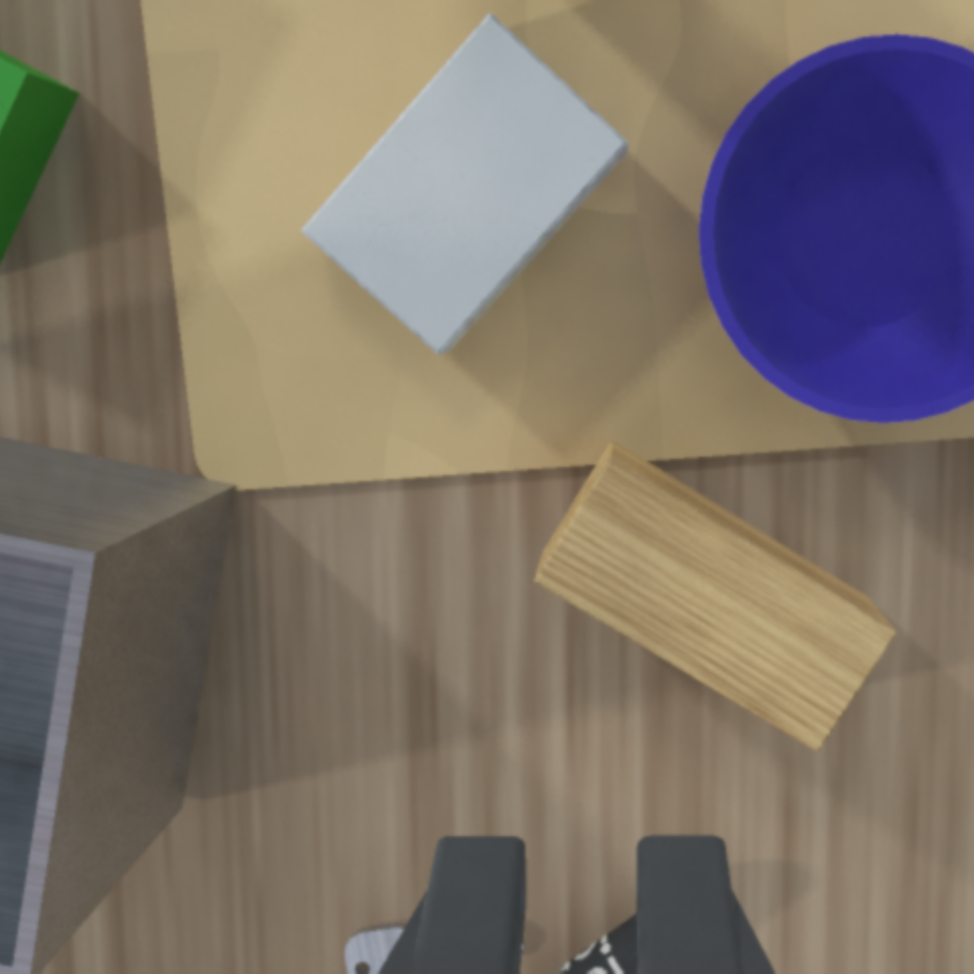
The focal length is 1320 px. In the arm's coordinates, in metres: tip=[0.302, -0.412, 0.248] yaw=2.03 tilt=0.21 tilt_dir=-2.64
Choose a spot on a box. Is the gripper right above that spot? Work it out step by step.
Box: at (467, 187)
Spot straight below the gripper: (603, 544)
Error right in the image ≈ -0.029 m
Error up in the image ≈ 0.075 m
Image right, in the arm's axes = (cos(yaw), sin(yaw)) = (cos(2.03), sin(2.03)) = (-0.443, 0.896)
Image up, in the arm's axes = (-sin(yaw), cos(yaw)) = (-0.896, -0.443)
Move = error right × image right + error up × image up = -0.029 × (-0.443, 0.896) + 0.075 × (-0.896, -0.443) = (-0.054, -0.059) m
Goal = tip + move = (0.302, -0.412) + (-0.054, -0.059) = (0.248, -0.471) m
Length of the move = √((-0.054)² + (-0.059)²) = 0.080 m
Lined up (within 0.02 m)? 0.080 ≥ 0.02, so no
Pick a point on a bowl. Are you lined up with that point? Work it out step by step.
Bowl: at (889, 228)
Spot straight below the gripper: (603, 544)
Error right in the image ≈ 0.065 m
Error up in the image ≈ 0.067 m
Image right, in the arm's axes = (cos(yaw), sin(yaw)) = (cos(2.03), sin(2.03)) = (-0.443, 0.896)
Image up, in the arm's axes = (-sin(yaw), cos(yaw)) = (-0.896, -0.443)
Move = error right × image right + error up × image up = 0.065 × (-0.443, 0.896) + 0.067 × (-0.896, -0.443) = (-0.089, 0.029) m
Goal = tip + move = (0.302, -0.412) + (-0.089, 0.029) = (0.213, -0.383) m
Length of the move = √((-0.089)² + 0.029²) = 0.094 m
Lined up (within 0.02 m)? 0.094 ≥ 0.02, so no
